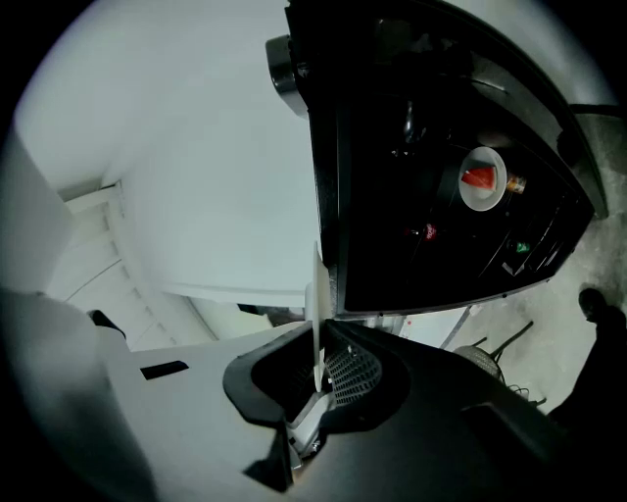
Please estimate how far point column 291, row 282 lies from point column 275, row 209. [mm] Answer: 365 millimetres
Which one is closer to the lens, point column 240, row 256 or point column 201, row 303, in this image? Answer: Point column 240, row 256
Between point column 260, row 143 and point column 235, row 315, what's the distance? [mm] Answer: 1424 millimetres
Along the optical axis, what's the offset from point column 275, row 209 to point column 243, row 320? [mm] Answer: 703 millimetres
